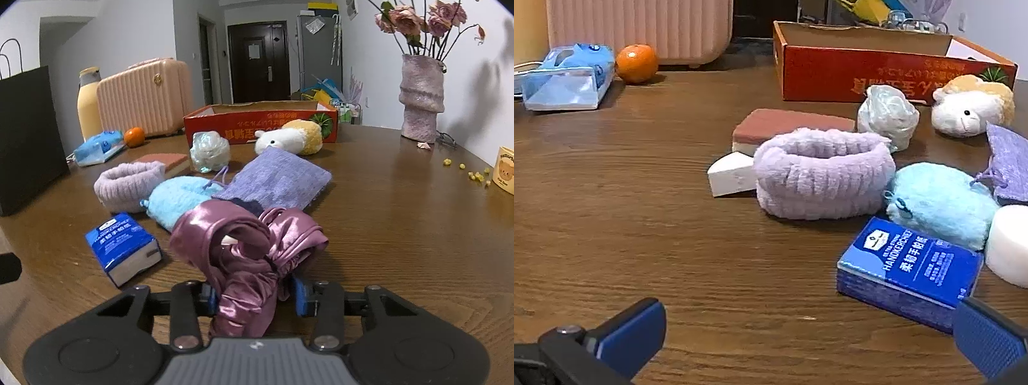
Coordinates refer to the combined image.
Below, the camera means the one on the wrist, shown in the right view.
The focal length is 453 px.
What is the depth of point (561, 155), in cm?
39.3
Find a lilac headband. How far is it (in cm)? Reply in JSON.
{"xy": [823, 175], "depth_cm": 29.1}
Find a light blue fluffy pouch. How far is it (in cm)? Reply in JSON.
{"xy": [940, 199], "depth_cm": 29.6}
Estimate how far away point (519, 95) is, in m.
0.532
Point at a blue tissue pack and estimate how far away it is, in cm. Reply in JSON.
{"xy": [911, 265], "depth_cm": 24.3}
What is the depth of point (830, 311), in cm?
24.5
